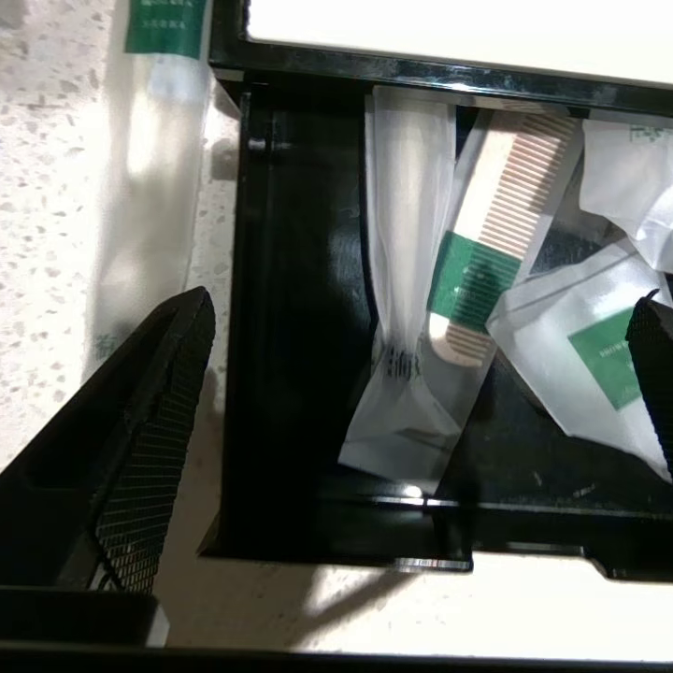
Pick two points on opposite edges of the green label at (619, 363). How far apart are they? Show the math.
Real size ~ 2.7 cm
Edge pixels: (599, 321), (636, 399)
Size in pixels = sqrt((636 - 599)**2 + (399 - 321)**2) = 86 px
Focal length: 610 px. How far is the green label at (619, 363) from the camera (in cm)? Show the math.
Distance from the camera = focal length * real size / size in pixels = 610 * 2.7 / 86 = 19.2 cm
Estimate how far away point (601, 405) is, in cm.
19.2
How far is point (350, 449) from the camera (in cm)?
21.4
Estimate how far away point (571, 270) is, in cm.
20.9
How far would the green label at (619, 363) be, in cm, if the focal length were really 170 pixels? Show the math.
Distance from the camera = focal length * real size / size in pixels = 170 * 2.7 / 86 = 5.3 cm
